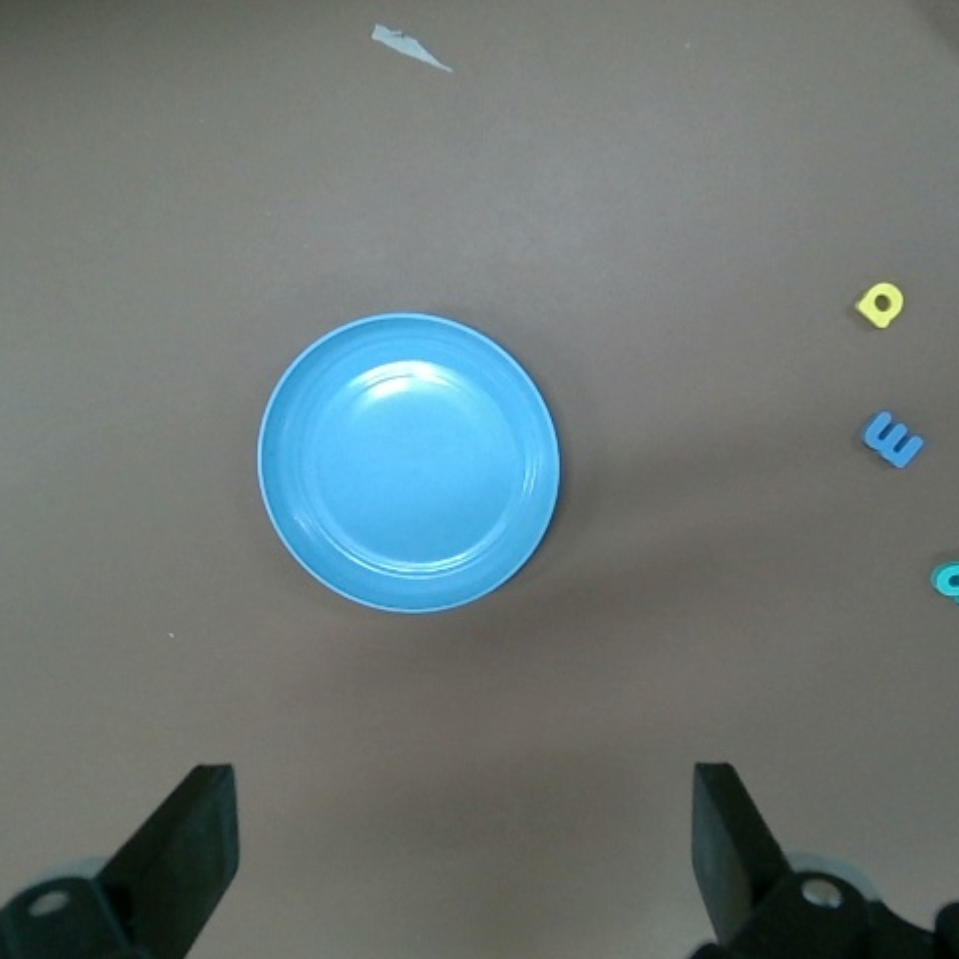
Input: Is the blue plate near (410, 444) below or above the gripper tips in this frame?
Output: Above
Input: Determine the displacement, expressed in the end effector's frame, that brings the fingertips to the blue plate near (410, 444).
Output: Left 6.1cm, up 6.0cm, forward 36.2cm
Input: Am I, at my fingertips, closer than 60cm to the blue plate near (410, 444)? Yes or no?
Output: Yes
